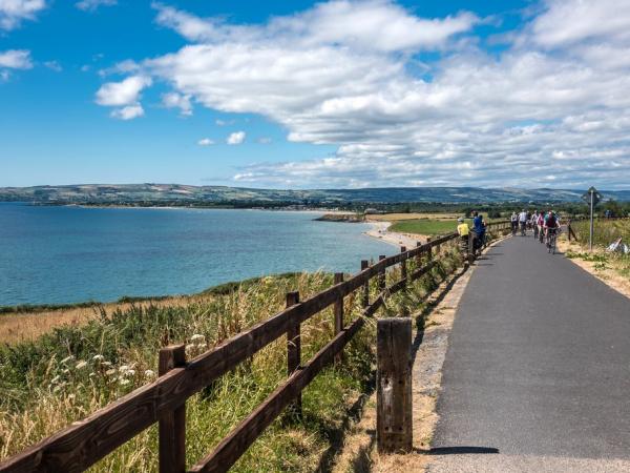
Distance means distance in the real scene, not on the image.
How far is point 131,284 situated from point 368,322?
48.7 m

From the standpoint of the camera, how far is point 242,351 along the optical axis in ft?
14.0

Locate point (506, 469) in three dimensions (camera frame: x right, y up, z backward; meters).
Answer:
(1.47, -1.79, -4.84)

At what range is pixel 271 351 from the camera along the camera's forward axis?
683 cm

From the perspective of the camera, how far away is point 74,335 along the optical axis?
11.9 m

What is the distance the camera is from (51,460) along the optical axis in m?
2.33

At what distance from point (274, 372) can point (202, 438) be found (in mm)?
1816

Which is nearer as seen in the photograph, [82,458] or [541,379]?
[82,458]

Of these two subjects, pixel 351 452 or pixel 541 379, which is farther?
pixel 541 379

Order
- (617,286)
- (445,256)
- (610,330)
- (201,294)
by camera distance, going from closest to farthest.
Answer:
(610,330) → (617,286) → (445,256) → (201,294)

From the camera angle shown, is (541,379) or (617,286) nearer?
(541,379)

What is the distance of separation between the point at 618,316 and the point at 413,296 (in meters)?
3.92

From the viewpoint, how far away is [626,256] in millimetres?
23281

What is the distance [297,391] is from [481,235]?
21983mm

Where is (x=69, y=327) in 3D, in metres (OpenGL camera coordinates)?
(-5.53, -2.05, -14.23)

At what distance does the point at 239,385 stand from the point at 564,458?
2855 millimetres

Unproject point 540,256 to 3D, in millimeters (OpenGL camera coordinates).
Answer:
(9440, -858, -26438)

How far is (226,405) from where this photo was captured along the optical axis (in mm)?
5527

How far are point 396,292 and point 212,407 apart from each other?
7.26 metres

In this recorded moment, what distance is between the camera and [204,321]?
834 centimetres

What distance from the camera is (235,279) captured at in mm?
51969

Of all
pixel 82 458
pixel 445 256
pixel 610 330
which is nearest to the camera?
pixel 82 458

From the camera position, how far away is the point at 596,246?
3083cm
